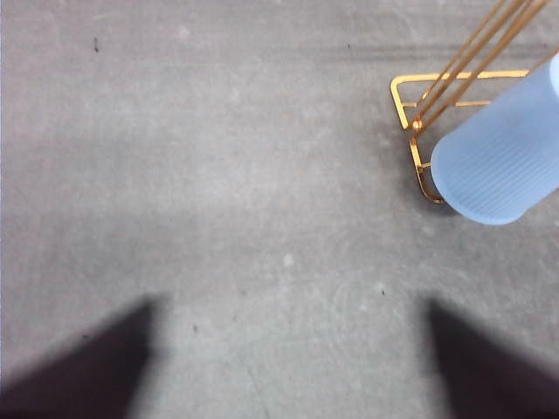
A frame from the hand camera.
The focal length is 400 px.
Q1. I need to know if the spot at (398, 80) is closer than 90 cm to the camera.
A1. yes

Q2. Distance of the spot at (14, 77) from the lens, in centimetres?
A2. 33.1 cm

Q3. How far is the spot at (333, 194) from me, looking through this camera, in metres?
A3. 0.339 m

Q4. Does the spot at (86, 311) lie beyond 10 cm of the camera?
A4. yes

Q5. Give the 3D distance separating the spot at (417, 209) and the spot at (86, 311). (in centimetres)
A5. 27.0 cm

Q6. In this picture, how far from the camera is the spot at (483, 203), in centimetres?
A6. 28.5 cm

